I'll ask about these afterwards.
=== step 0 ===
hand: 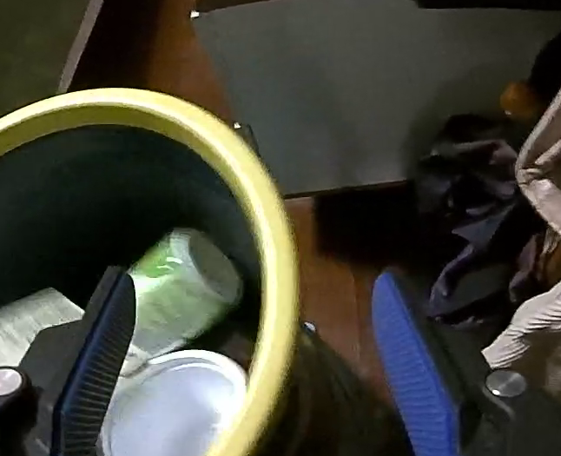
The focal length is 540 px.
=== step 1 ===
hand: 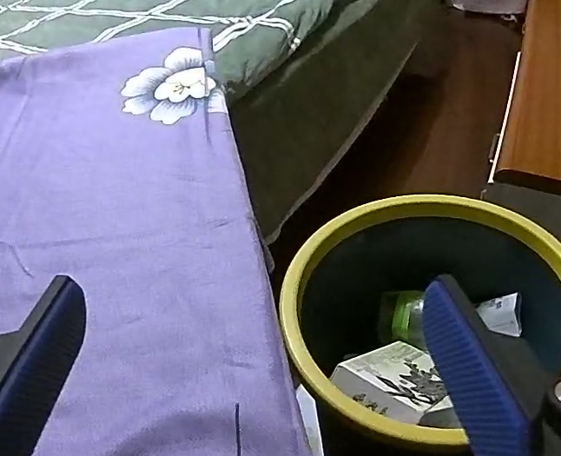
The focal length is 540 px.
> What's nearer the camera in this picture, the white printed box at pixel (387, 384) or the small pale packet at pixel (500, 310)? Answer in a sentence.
Comparing how far the white printed box at pixel (387, 384) and the small pale packet at pixel (500, 310) are from the camera, the nearer is the white printed box.
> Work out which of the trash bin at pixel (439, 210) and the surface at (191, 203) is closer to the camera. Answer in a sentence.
For the trash bin at pixel (439, 210) versus the surface at (191, 203), closer to the camera is the surface at (191, 203).
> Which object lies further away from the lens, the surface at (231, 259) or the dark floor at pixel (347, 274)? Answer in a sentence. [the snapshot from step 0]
Of the surface at (231, 259) and the dark floor at pixel (347, 274), the one farther from the camera is the dark floor at pixel (347, 274).
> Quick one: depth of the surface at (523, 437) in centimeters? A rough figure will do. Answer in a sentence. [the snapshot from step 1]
By my estimate, the surface at (523, 437) is 8 cm from the camera.
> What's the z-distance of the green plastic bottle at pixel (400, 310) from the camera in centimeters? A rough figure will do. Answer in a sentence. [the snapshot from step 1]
The green plastic bottle at pixel (400, 310) lies at roughly 47 cm from the camera.
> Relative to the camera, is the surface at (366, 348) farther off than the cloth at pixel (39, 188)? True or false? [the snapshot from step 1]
true
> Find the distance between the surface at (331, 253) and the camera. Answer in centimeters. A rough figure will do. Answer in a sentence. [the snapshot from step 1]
Seen from the camera, the surface at (331, 253) lies at a depth of 43 cm.
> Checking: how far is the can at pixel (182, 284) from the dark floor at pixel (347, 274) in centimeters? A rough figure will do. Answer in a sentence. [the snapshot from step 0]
The vector from the can at pixel (182, 284) to the dark floor at pixel (347, 274) has a length of 54 cm.
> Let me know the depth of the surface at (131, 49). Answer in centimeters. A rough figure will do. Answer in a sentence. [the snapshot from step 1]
The picture puts the surface at (131, 49) at a depth of 59 cm.
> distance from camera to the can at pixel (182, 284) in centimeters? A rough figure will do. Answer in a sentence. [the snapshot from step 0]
Measured from the camera, the can at pixel (182, 284) is 29 cm away.
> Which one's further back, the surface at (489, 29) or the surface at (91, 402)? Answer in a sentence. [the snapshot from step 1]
Of the two, the surface at (489, 29) and the surface at (91, 402), the farther is the surface at (489, 29).
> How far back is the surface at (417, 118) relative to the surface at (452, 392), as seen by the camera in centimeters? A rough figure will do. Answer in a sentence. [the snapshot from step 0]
The difference in camera distance, the surface at (417, 118) minus the surface at (452, 392), is 57 cm.
